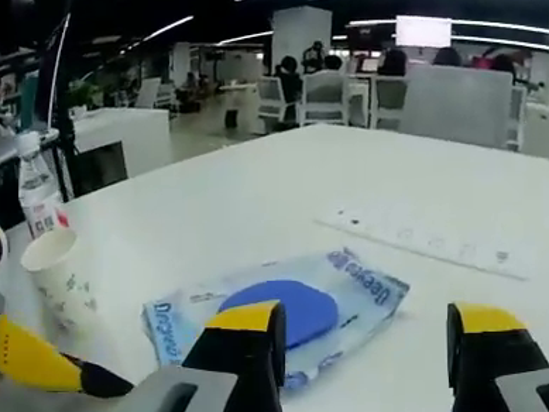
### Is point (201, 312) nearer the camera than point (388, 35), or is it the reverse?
point (201, 312)

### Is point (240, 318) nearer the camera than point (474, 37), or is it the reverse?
point (240, 318)

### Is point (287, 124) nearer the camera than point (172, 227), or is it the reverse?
point (172, 227)

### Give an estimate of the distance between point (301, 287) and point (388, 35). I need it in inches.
138.0 in

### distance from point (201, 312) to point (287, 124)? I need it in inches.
127.5 in

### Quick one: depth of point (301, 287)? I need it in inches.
10.3 in

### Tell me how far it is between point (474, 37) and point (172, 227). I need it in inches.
211.2 in

